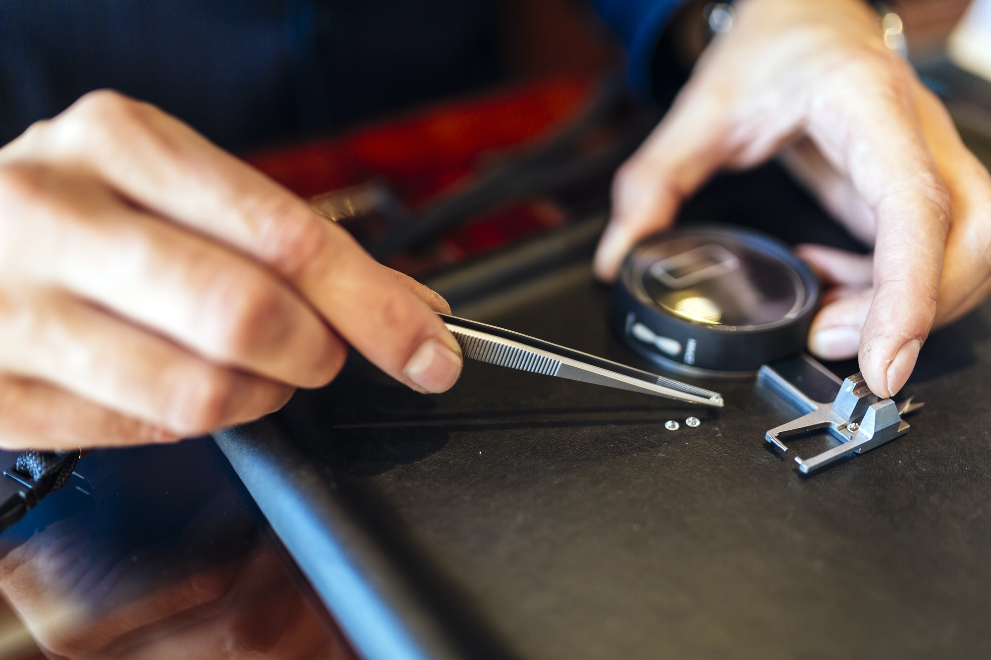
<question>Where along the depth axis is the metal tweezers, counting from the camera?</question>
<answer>~23.5 centimeters</answer>
